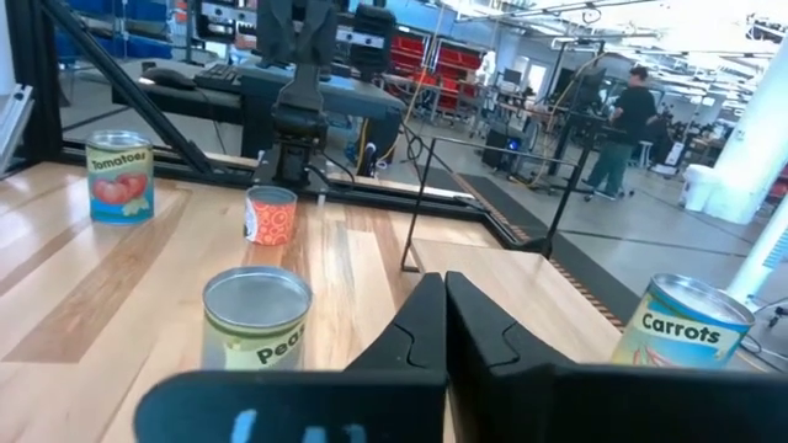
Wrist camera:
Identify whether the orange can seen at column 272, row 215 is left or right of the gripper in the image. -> Left.
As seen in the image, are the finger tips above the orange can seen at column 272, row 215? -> No.
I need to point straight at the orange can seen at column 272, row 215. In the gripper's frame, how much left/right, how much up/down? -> Left: 0.172 m, down: 0.113 m.
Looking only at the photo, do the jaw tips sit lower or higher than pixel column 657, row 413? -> Higher.
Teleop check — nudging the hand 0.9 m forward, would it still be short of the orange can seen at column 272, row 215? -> No.
